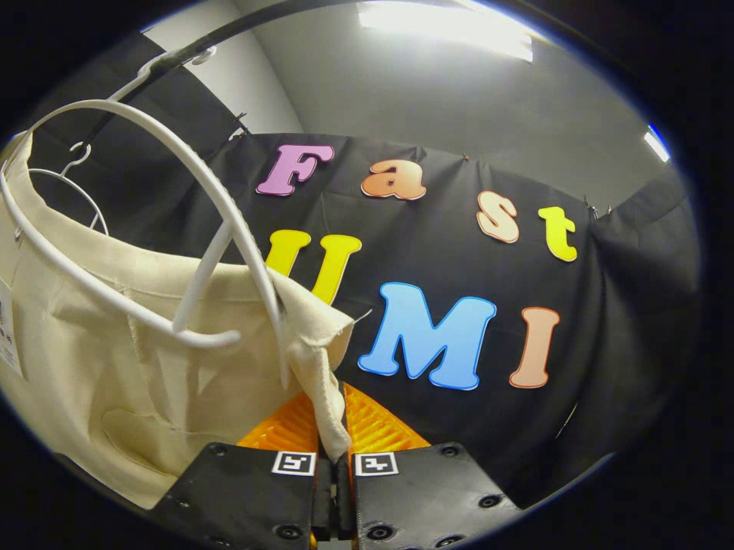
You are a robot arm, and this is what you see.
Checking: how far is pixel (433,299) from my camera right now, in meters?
That's 0.683 m.

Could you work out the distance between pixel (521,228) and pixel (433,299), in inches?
Roughly 19.4 in in a straight line.

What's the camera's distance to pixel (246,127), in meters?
1.374 m or so.

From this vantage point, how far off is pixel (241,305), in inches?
5.3 in from the camera.

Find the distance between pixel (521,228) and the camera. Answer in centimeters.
Its depth is about 77.2 cm.

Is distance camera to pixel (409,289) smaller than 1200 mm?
Yes.

